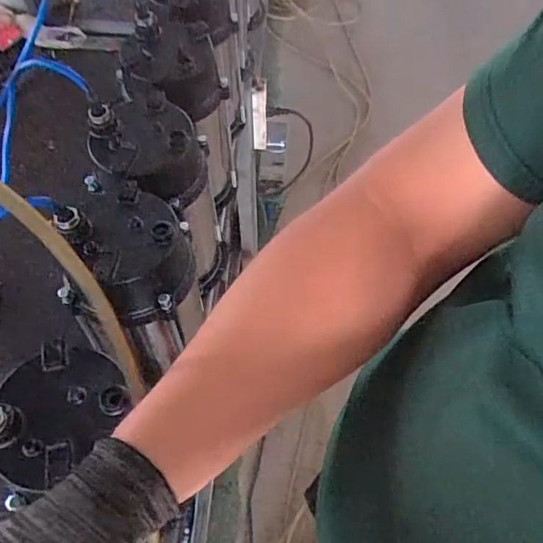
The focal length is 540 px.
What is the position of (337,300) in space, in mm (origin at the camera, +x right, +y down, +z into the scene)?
(39, 17, 323)

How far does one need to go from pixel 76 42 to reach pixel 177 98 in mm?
534

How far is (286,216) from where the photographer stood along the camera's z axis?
184.9 centimetres

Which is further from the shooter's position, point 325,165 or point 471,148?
point 325,165

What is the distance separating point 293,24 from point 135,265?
2.246 meters

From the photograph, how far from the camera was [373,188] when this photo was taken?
1.127 ft

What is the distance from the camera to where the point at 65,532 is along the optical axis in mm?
266

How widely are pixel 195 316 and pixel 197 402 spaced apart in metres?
0.417

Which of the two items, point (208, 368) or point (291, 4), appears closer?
point (208, 368)

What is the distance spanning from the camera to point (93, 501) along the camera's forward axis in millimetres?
281

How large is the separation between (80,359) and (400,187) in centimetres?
28.2

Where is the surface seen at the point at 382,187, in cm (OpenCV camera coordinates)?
(6.9, -5.3, 34.0)

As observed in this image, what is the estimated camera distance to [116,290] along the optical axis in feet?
1.584

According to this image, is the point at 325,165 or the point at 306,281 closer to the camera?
the point at 306,281

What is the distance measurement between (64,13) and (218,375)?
1.152m

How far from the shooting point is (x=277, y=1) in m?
2.499

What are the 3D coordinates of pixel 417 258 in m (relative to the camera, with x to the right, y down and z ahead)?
(0.090, -0.008, 0.335)

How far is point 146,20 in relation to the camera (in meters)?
0.661

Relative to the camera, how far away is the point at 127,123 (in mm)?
567

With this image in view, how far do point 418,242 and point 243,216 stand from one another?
3.873 ft

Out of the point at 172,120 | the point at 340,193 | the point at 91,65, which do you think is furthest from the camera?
the point at 91,65

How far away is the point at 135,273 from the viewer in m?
0.486

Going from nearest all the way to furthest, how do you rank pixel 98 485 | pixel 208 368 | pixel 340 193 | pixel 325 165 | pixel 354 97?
pixel 98 485 → pixel 208 368 → pixel 340 193 → pixel 325 165 → pixel 354 97
